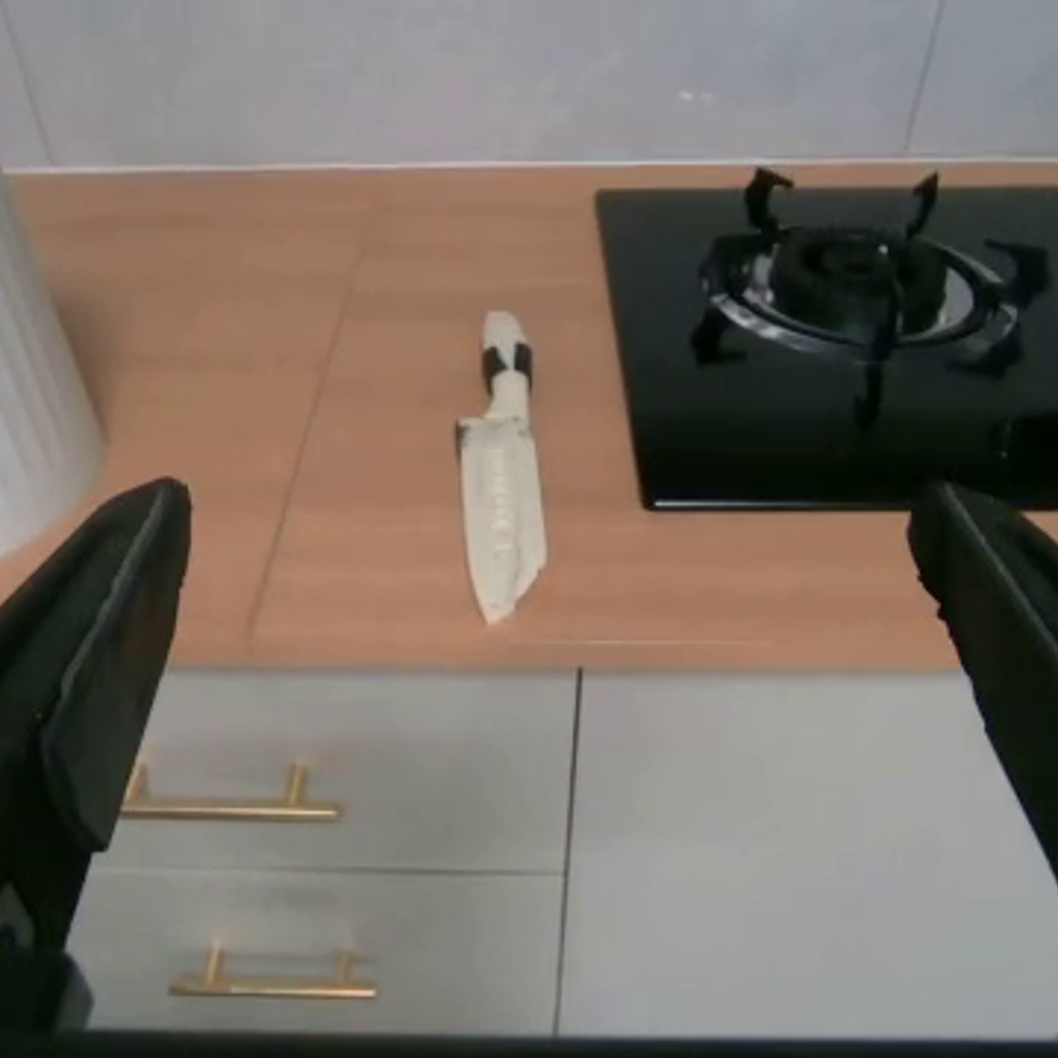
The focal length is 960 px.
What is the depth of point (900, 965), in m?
0.736
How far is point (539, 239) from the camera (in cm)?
72.4
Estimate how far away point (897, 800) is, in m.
0.581
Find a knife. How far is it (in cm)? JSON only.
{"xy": [498, 509], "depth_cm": 47.7}
